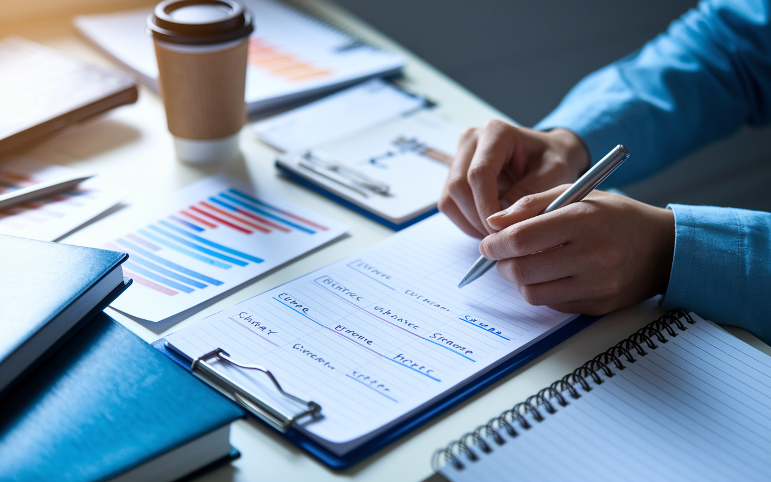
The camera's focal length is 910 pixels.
The width across the brown cup sleeve near column 203, row 91 works out to 7.8 centimetres.
The distance separating the brown cup sleeve near column 203, row 91 and the blue clipboard near column 426, row 410 is roughly 36.9 centimetres.
The actual length of the silver pen near column 564, row 200 is close to 15.4 centimetres.
Of the clipboard with document near column 370, row 344 and the brown cup sleeve near column 203, row 91, the camera is farther from the brown cup sleeve.
